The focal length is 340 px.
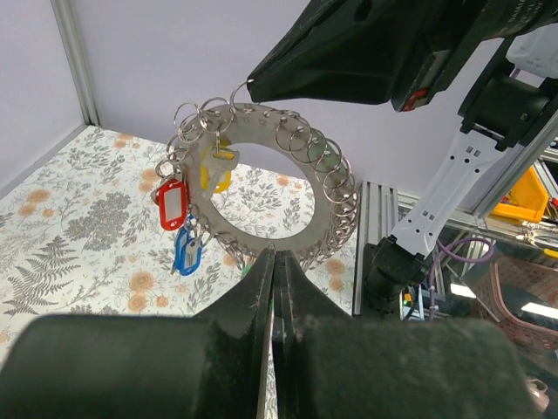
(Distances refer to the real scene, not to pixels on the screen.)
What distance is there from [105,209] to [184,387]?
28.82 inches

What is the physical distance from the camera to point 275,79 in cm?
18.1

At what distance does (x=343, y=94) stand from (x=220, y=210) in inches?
21.87

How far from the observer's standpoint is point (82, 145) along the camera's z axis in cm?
80.0

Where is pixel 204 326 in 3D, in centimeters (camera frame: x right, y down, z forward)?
(-0.7, 1.1, 3.3)

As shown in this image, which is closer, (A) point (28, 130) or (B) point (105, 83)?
(A) point (28, 130)

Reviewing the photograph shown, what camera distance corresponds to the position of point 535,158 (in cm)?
70.2

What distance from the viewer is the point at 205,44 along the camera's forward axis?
28.07 inches

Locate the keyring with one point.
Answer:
[324,210]

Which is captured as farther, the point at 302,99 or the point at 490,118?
the point at 302,99

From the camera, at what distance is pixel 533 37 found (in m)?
0.33

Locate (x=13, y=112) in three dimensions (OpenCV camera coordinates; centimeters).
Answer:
(-53.6, -20.4, 67.0)

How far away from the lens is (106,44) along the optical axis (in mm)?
755

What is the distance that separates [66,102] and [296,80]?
83.6 centimetres

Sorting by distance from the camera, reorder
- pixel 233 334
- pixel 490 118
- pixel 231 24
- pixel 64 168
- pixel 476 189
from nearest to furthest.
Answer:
pixel 233 334 → pixel 490 118 → pixel 231 24 → pixel 64 168 → pixel 476 189

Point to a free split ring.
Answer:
(292, 134)

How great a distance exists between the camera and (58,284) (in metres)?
0.55

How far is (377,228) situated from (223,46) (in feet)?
1.68

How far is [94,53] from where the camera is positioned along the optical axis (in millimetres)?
775
